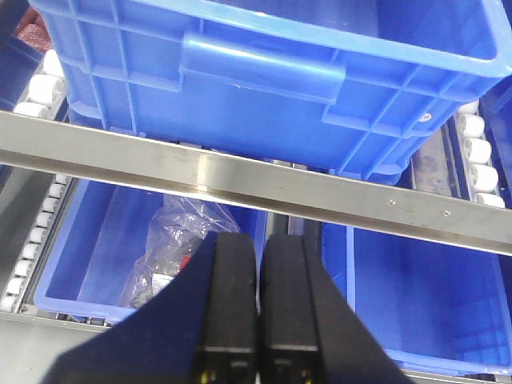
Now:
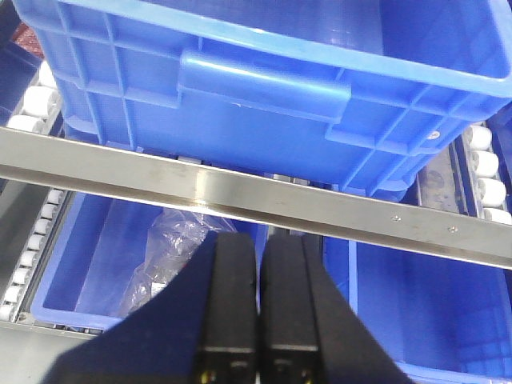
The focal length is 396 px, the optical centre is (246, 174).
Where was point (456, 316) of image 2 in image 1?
[452, 307]
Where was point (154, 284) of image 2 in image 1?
[154, 275]
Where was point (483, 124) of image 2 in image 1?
[476, 112]
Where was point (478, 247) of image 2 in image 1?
[471, 231]
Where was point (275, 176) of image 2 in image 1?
[275, 161]
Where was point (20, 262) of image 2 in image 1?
[22, 255]
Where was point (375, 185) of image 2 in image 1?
[370, 168]
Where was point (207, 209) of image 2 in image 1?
[208, 195]
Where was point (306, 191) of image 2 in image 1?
[305, 175]
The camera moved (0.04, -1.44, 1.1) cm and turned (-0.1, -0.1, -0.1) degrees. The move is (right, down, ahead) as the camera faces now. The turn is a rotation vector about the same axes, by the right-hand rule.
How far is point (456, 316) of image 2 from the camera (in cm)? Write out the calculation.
Match in image 1: (452, 307)
Lens distortion: small
Without the rotation = (452, 307) rotated by (0.1, 0.1, 0.1) degrees = (453, 307)
Shift in y = 307 - 316 = -9 px, too small to triangulate
Estimated depth: about 82.3 cm
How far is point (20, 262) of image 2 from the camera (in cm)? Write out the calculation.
Match in image 1: (22, 255)
Lens distortion: small
Without the rotation = (22, 255) rotated by (0.1, 0.1, 0.1) degrees = (23, 254)
Shift in y = 254 - 262 = -8 px, too small to triangulate
Estimated depth: about 78.4 cm
